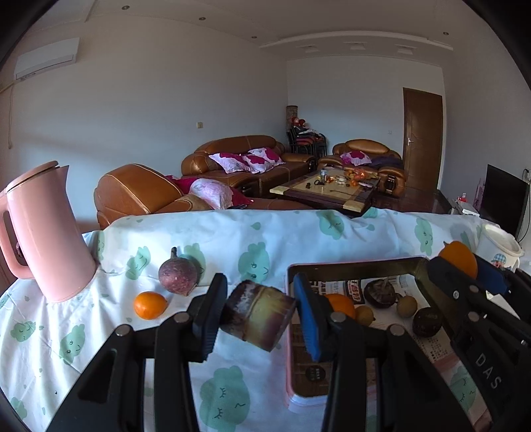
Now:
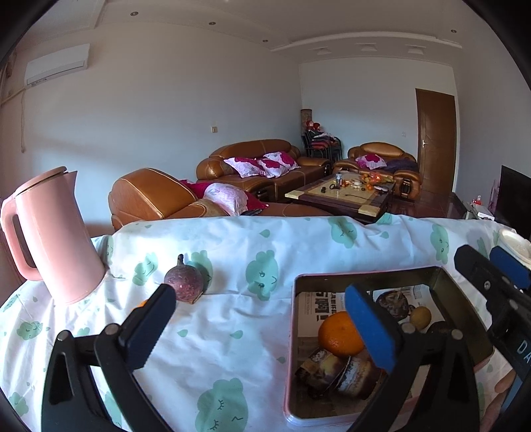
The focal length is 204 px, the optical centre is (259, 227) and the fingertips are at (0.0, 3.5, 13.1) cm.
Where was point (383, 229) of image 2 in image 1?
[369, 222]
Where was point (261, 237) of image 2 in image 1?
[252, 230]
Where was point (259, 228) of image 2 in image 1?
[250, 220]
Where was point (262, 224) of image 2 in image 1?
[253, 217]
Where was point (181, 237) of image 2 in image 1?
[173, 230]
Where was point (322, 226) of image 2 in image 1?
[311, 218]
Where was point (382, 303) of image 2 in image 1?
[370, 291]
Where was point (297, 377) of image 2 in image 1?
[294, 361]
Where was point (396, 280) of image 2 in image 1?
[383, 270]
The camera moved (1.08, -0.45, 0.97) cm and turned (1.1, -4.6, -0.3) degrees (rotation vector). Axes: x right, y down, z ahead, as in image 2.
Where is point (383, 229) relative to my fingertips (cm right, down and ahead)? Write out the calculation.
Match in image 1: (369, 222)
Lens distortion: too large to triangulate
Depth ≈ 25.2 cm
Right of the camera ≈ 17.6 cm
Down from the camera ≈ 0.2 cm
Offset = (right, down, depth) - fingertips = (17.6, 0.2, 25.2) - (0.0, 3.5, 13.1) = (17.6, -3.3, 12.1) cm
Would closing now pinch that exact spot? no
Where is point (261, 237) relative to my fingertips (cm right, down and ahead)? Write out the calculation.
Match in image 1: (252, 230)
Lens distortion: small
With the camera's turn undone = (252, 230) rotated by (-1.1, 4.6, 0.3) degrees = (268, 234)
Shift in x = 268 - 261 = 7 px, too small to triangulate
Depth ≈ 27.8 cm
Right of the camera = (x - centre x) · depth / focal length = (261 - 259) · 27.8 / 204 = 0.3 cm
Down from the camera = (y - centre y) · depth / focal length = (237 - 227) · 27.8 / 204 = 1.4 cm
Offset = (right, down, depth) - fingertips = (0.3, 1.4, 27.8) - (0.0, 3.5, 13.1) = (0.3, -2.1, 14.7) cm
Would closing now pinch that exact spot? no
